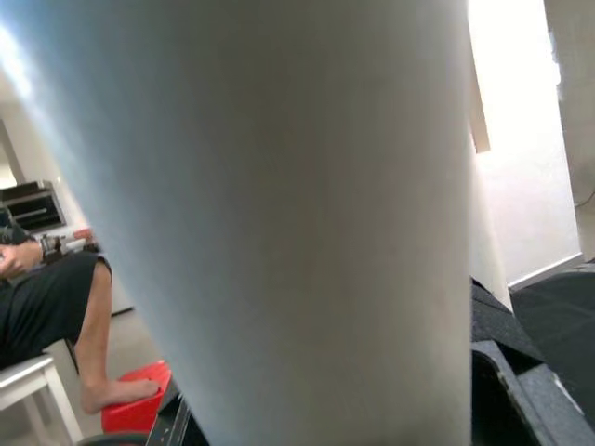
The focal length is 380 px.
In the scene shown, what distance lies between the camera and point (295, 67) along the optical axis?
0.132ft

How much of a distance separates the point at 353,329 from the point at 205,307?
0.021m

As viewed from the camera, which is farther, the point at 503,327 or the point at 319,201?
the point at 503,327

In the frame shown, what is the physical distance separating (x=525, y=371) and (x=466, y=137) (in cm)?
4.1

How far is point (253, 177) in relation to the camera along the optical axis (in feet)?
0.143

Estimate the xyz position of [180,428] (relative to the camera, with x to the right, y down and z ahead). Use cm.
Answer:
(-2.1, 3.7, 6.6)

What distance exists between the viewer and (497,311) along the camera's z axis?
0.244ft

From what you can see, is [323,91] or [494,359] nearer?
[323,91]

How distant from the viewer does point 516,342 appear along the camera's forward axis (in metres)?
0.067

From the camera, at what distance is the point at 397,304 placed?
5.3 cm

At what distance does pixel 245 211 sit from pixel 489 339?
2.02 inches

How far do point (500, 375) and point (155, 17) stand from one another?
0.071 meters

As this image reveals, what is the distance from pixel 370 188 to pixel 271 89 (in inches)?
0.65

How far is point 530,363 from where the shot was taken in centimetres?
6.5

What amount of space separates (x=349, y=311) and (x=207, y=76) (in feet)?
0.112

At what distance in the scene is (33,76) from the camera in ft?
0.143

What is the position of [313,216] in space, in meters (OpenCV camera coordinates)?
(0.002, 0.000, 0.046)

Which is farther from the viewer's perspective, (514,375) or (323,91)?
(514,375)

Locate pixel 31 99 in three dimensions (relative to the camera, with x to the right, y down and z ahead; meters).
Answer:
(-0.033, -0.015, 0.046)

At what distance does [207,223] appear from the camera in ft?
0.149

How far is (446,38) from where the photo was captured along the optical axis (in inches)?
1.84
